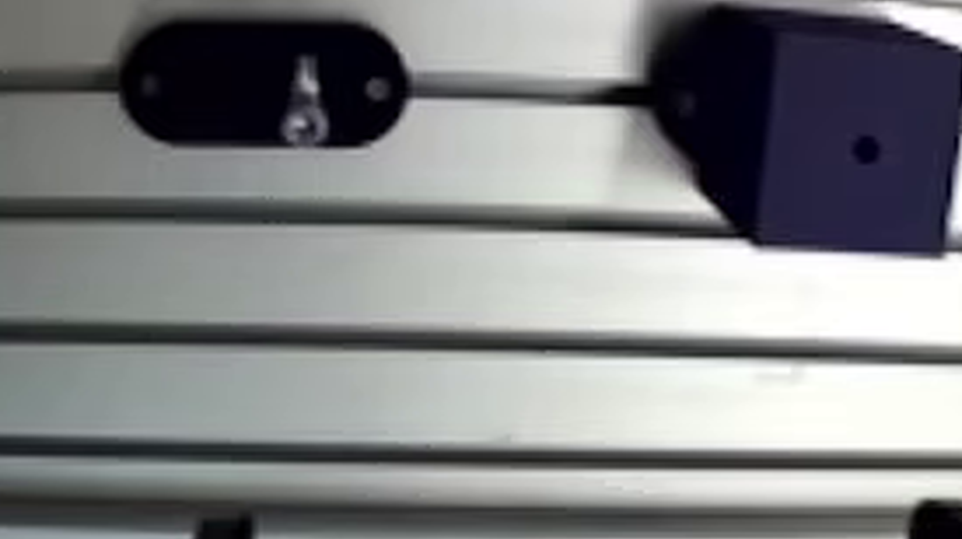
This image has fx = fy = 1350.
How much jaw opening does the holder at <183, 85> require, in centimeters? Roughly is fine. Leave out the unit. 5
How long is the holder at <183, 85>, measured along its longest visible side, in centimeters? Roughly is fine. Leave out the unit. 11
From where this photo was taken, how far away is the holder at <183, 85>, in centimeters? Roughly is fine. Leave out the unit. 47
Find the distance between the holder at <183, 85> and the block at <830, 127>. (Unit: centimeters) Roughly is fine. Leave out the unit. 23
